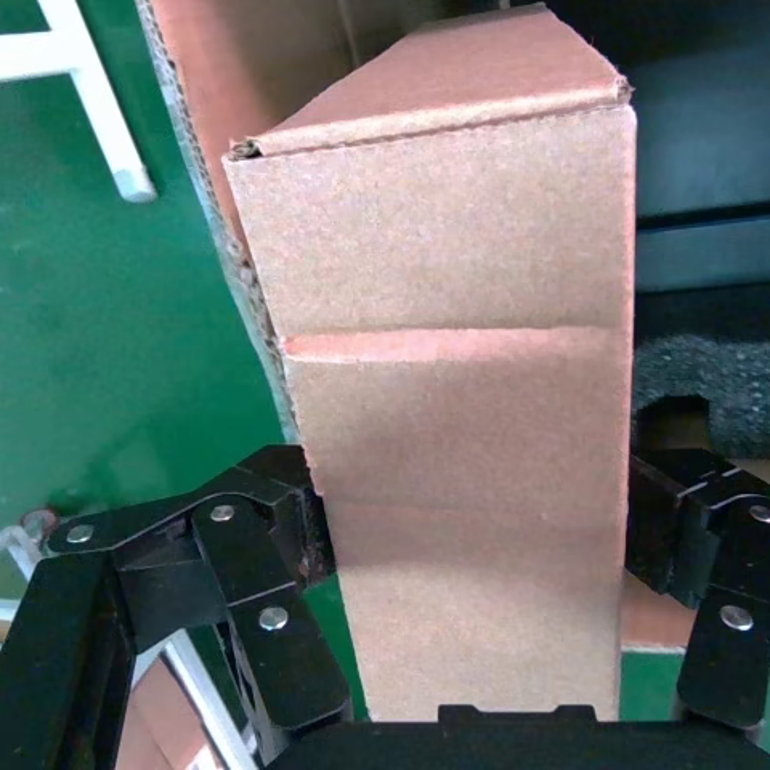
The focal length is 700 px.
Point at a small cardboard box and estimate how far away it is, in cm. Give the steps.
Position in the image: (456, 400)
Endpoints: (283, 367), (632, 364)
Size in pixels = √((632 − 283)² + (367 − 364)²) = 349 px
True size ≈ 5.7 cm
Depth = focal length × true size ÷ size in pixels = 700 × 5.7 ÷ 349 = 11.4 cm
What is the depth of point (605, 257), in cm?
10.0
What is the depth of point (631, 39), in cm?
41.2
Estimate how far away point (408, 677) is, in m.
0.150
